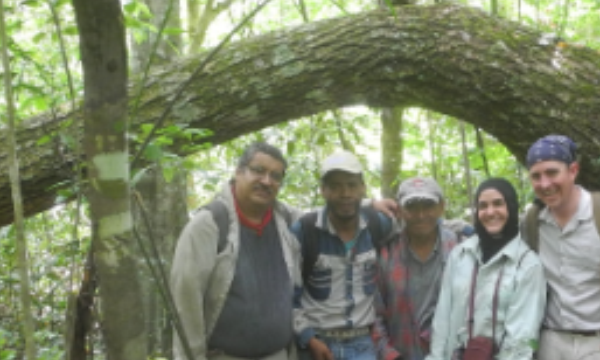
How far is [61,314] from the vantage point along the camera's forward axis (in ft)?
24.4

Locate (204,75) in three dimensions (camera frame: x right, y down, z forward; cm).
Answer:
(-48, -52, 496)

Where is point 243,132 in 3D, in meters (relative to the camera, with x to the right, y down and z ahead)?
(-0.29, -0.25, 5.07)

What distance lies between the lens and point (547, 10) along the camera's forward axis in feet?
37.5

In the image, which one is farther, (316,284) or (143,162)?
(316,284)

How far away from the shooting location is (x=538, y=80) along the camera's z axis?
184 inches

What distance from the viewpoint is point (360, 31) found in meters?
4.97

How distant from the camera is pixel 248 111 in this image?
196 inches

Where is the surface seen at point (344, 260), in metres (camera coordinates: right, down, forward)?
(0.22, 0.39, 4.62)

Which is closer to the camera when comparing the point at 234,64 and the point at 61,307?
the point at 234,64

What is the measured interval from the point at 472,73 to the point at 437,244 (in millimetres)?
883

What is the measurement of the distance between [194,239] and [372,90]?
4.46 ft

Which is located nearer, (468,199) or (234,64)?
(234,64)

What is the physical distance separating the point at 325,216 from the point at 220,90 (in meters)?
0.88

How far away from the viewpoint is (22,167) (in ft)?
15.4

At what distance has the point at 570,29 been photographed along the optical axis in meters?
10.5

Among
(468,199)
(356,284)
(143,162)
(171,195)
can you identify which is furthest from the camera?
(468,199)

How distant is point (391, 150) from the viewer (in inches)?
253

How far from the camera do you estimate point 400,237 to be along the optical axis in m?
4.75

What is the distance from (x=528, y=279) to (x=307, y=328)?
3.76 ft

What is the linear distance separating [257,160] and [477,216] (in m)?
1.04

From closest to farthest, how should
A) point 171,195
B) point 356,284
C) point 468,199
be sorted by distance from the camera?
point 356,284, point 171,195, point 468,199

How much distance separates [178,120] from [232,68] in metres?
0.38
